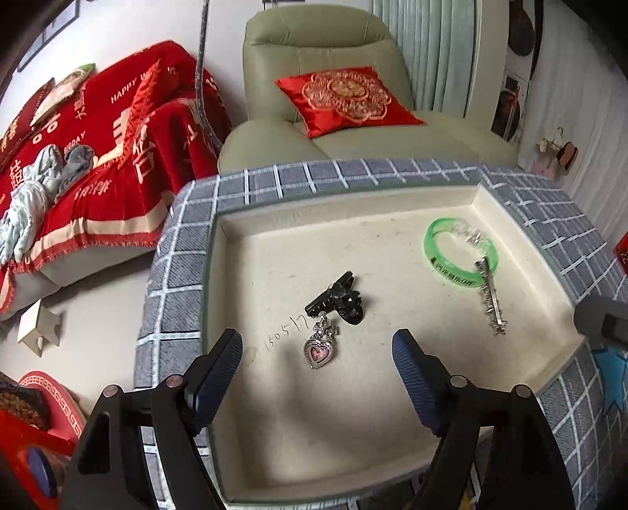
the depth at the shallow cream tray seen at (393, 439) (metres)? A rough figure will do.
0.11

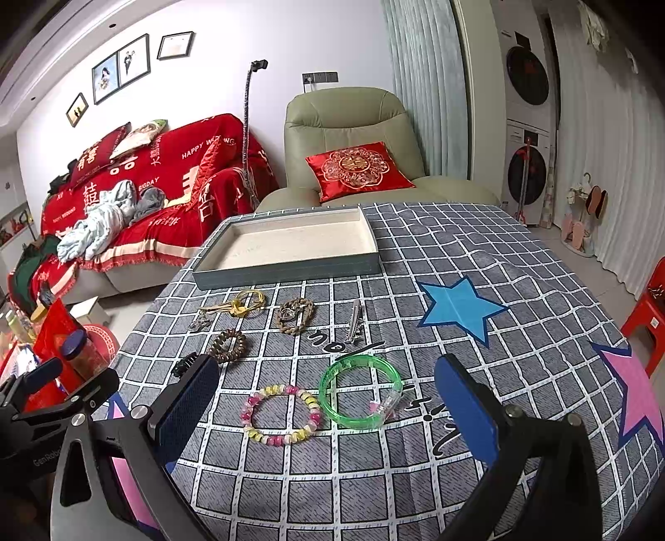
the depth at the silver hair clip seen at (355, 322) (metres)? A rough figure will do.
0.29

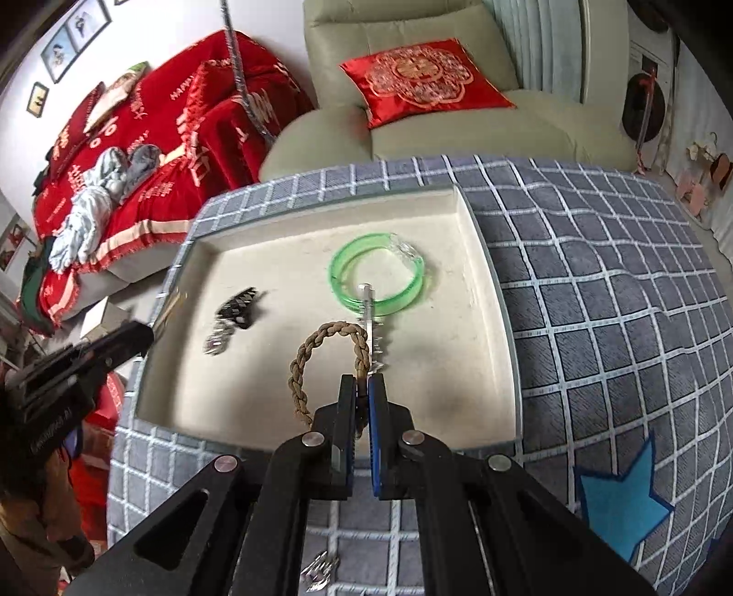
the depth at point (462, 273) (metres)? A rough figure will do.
0.21

